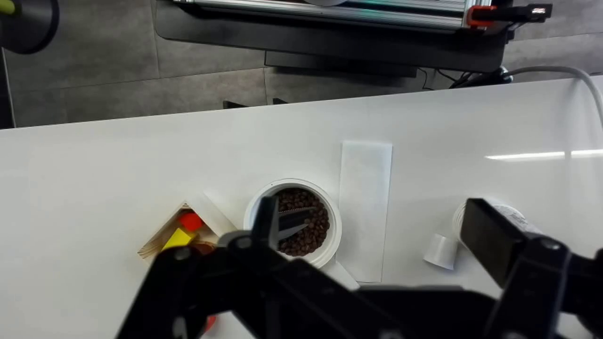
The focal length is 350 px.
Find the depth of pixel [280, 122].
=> 58.7 cm
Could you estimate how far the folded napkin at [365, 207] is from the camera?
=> 57.7 cm
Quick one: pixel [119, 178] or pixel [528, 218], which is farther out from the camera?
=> Pixel [119, 178]
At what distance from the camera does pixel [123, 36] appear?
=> 152.6 cm
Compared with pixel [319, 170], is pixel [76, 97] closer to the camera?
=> No
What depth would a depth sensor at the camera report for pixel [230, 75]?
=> 146.6 cm
